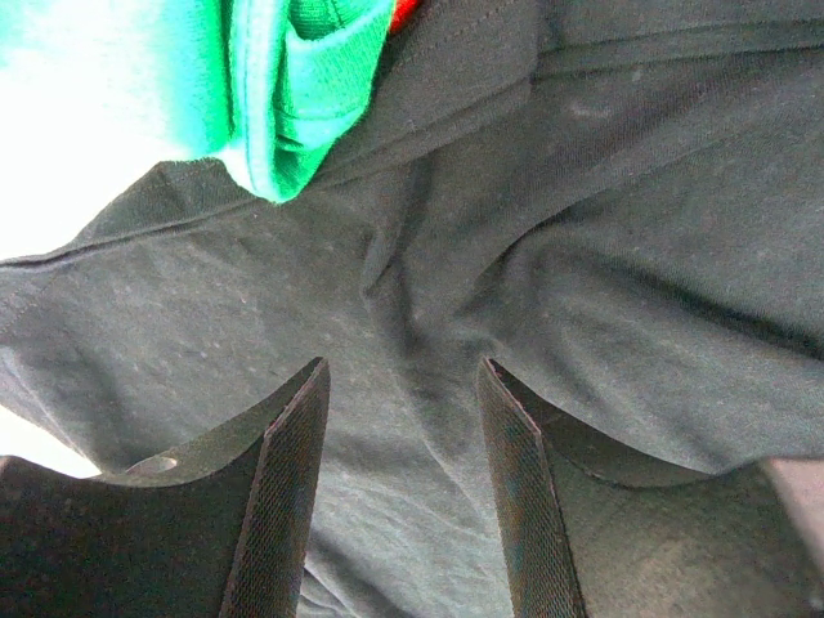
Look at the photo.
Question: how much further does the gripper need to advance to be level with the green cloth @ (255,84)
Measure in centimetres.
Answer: About 1.8 cm

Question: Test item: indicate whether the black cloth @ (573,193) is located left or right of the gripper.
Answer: Right

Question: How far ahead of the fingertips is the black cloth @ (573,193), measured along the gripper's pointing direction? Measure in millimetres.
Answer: About 27 mm

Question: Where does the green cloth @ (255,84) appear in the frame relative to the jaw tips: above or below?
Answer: Above

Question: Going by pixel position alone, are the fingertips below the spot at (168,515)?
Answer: No

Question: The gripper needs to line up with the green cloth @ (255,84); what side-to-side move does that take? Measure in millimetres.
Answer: Left 28 mm

